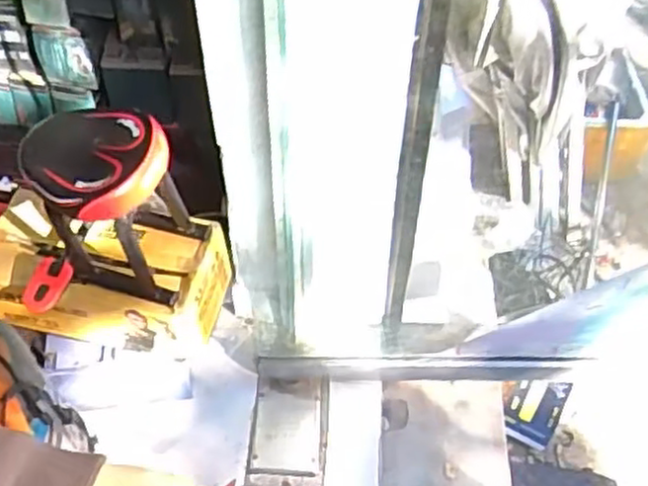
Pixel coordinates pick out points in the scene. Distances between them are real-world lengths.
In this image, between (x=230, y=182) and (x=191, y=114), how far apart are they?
272 mm

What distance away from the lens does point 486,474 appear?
4.966 feet

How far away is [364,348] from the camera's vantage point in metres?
1.60

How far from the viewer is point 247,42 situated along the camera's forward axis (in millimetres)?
986

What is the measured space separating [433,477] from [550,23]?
922 millimetres

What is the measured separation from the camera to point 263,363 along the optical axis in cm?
145.4

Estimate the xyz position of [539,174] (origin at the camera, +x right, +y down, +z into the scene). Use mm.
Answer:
(526, -167, 1798)

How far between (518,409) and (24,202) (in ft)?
3.81

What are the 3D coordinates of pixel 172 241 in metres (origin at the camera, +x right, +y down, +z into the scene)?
(-0.263, -0.003, 1.259)

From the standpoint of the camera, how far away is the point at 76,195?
0.97 meters

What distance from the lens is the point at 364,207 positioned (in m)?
1.41

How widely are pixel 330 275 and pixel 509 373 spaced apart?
1.319ft

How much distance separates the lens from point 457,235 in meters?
1.85

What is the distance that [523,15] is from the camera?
1322 millimetres

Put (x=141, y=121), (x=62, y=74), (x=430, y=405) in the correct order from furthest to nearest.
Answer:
(x=430, y=405) > (x=62, y=74) > (x=141, y=121)

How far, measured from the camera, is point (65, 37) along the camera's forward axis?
127.6 cm

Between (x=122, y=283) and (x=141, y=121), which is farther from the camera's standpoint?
(x=122, y=283)

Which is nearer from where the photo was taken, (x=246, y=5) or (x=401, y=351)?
(x=246, y=5)

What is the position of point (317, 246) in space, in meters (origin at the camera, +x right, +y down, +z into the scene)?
(-0.013, 0.007, 1.431)

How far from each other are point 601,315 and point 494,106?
2.089ft

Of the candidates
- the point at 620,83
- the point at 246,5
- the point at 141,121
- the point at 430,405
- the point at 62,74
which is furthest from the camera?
the point at 620,83

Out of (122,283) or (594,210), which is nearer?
(122,283)

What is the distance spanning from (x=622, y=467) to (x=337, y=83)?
1098 millimetres
